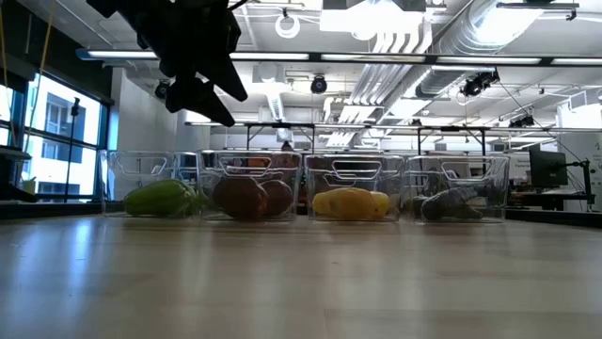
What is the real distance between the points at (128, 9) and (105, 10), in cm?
5.3
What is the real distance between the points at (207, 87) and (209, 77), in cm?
7.6
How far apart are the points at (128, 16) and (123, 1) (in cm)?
1.5
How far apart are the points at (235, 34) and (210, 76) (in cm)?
10.5
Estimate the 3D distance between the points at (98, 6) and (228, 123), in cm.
20.2
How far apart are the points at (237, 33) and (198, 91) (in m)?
0.09
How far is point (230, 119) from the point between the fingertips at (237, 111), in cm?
2.7
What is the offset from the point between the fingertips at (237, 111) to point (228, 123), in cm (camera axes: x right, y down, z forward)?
-1.6, 1.2, 1.9
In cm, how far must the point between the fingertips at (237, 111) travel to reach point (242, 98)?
3.1
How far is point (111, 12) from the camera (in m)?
0.38
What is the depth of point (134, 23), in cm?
35.0
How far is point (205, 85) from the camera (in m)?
0.40
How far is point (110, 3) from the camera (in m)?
0.37
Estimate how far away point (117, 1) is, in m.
0.35
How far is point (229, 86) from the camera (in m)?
0.33
